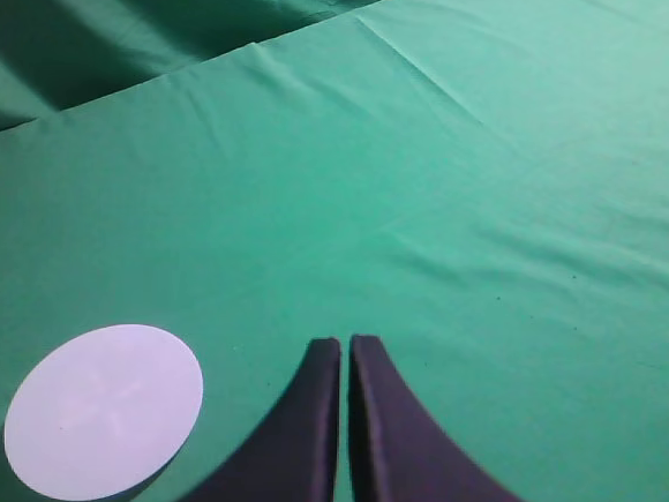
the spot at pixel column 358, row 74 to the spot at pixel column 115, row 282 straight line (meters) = 0.333
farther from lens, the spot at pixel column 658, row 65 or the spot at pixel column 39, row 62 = spot at pixel column 39, row 62
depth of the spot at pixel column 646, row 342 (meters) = 0.346
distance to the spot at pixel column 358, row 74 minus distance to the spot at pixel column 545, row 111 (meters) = 0.095
